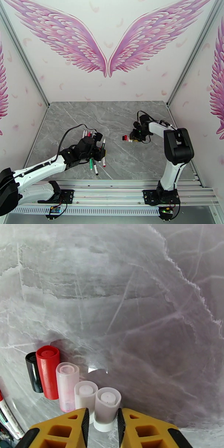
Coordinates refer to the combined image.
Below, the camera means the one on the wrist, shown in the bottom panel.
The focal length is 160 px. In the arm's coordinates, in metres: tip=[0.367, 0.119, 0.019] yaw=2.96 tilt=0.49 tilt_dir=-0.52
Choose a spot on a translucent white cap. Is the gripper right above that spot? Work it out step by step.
Translucent white cap: pixel (108, 405)
Spot straight below the gripper: (106, 414)
Error right in the image ≈ 0.003 m
Error up in the image ≈ 0.013 m
Image right, in the arm's axes = (cos(yaw), sin(yaw)) = (cos(2.96), sin(2.96)) = (-0.984, 0.181)
Image up, in the arm's axes = (-sin(yaw), cos(yaw)) = (-0.181, -0.984)
Move = error right × image right + error up × image up = 0.003 × (-0.984, 0.181) + 0.013 × (-0.181, -0.984) = (-0.005, -0.012) m
New position = tip + move = (0.367, 0.119) + (-0.005, -0.012) = (0.362, 0.107) m
Length of the move = √((-0.005)² + (-0.012)²) = 0.013 m
Lined up (within 0.02 m)? 0.013 < 0.02, so yes
